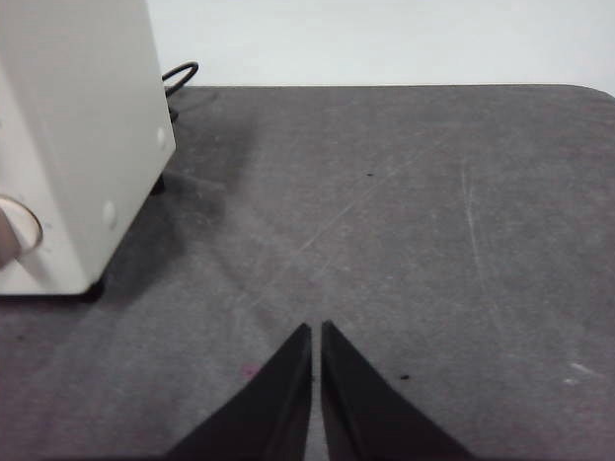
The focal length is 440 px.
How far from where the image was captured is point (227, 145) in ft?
1.676

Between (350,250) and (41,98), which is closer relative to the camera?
(41,98)

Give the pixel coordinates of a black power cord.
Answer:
(180,74)

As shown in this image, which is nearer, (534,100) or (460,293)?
(460,293)

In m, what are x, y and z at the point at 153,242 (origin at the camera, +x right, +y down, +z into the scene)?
(-0.122, 0.009, 0.357)

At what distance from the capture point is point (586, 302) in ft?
0.981

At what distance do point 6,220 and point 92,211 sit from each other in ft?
0.146

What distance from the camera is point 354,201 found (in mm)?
409

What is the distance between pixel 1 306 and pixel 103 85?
161 mm

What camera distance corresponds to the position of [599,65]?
65.4 centimetres

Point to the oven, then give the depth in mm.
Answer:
[69, 143], 240 mm

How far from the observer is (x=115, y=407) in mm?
237

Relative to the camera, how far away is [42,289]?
10.45 inches

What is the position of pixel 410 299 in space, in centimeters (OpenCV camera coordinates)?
(7.0, 4.7, 30.3)

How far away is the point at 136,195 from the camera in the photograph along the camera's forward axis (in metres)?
0.333

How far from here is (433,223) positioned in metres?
0.379

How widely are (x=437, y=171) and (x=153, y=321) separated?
312mm

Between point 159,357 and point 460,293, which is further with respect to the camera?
point 460,293

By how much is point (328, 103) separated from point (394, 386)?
46.5cm
